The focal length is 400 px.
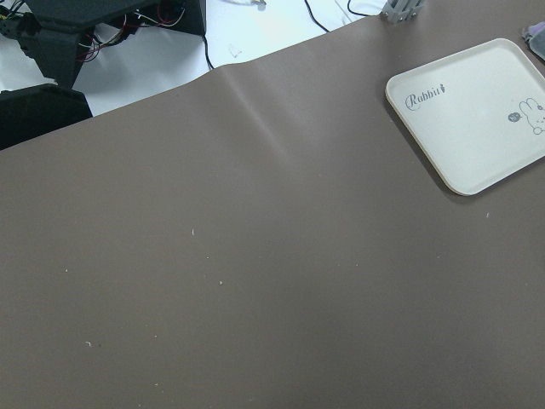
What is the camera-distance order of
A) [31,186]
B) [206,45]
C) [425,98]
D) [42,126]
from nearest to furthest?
1. [31,186]
2. [42,126]
3. [425,98]
4. [206,45]

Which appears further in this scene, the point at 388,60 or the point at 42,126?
the point at 388,60

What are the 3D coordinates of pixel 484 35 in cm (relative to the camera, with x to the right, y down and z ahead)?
(38.6, -31.3, 72.0)

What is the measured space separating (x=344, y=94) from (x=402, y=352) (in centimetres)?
37.8

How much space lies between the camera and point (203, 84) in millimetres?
571

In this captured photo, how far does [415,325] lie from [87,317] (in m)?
0.390

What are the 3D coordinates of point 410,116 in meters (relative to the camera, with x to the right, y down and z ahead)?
(0.214, -0.141, 0.618)

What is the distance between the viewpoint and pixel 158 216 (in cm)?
49.1

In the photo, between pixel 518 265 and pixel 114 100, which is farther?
pixel 114 100

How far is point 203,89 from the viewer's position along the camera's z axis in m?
0.568

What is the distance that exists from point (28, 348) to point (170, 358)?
0.147 m

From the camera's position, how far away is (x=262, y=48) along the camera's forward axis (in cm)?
75.0

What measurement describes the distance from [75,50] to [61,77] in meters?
0.077

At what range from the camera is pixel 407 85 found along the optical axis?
2.098 ft

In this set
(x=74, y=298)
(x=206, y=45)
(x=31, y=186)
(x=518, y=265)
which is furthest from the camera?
(x=206, y=45)

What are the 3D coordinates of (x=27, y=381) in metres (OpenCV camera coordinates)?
(-0.252, 0.179, 0.404)

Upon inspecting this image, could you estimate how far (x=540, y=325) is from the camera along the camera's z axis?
53.1 centimetres

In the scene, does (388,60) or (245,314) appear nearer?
(245,314)

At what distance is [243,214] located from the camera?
0.512 metres

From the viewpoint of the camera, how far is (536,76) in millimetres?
701

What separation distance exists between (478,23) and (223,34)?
0.472 m

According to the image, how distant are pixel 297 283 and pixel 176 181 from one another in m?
0.201

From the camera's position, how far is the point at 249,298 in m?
0.475
